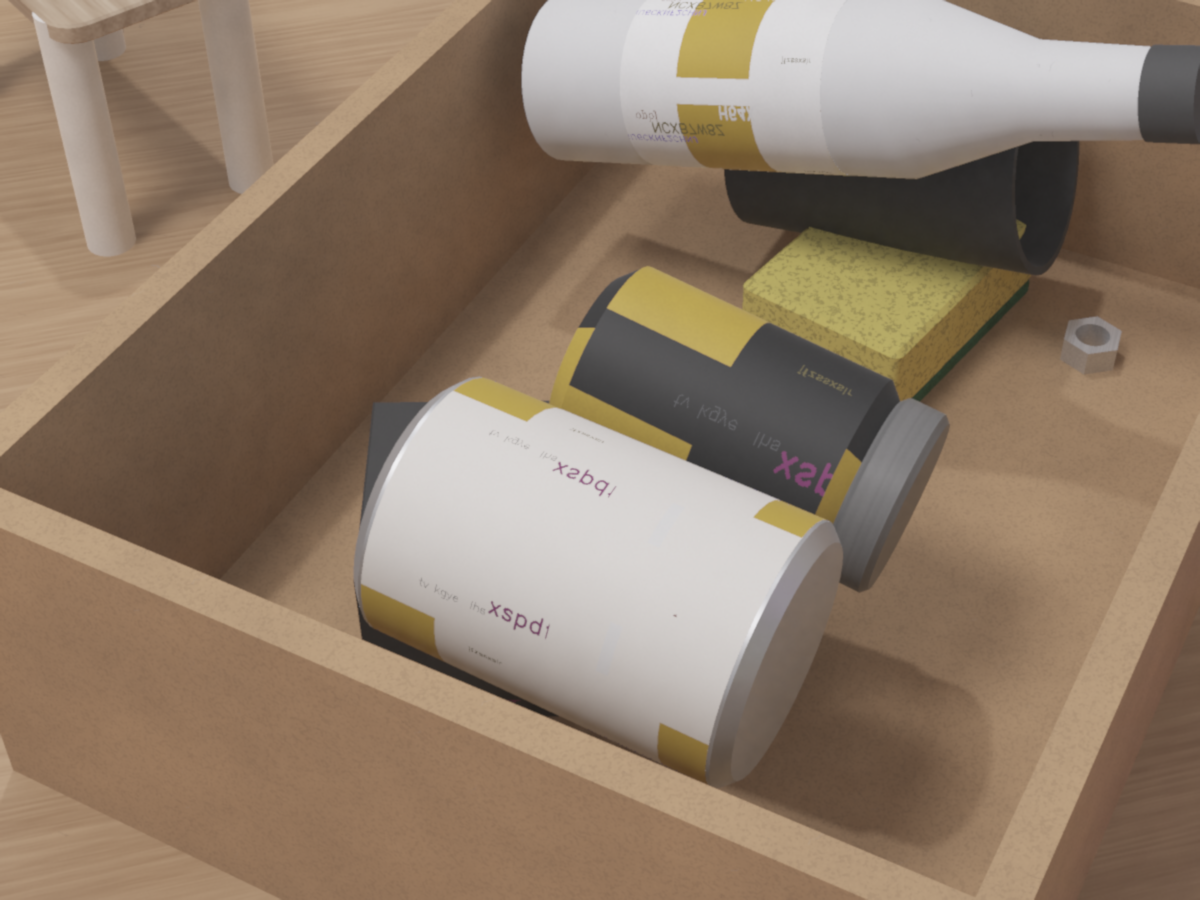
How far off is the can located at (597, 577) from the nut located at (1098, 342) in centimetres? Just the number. 31.9
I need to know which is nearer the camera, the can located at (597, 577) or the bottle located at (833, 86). can
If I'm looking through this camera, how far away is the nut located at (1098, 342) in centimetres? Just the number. 73.0
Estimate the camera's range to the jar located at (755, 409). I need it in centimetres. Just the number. 54.4
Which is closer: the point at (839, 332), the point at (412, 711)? point at (412, 711)
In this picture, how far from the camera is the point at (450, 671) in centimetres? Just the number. 59.2
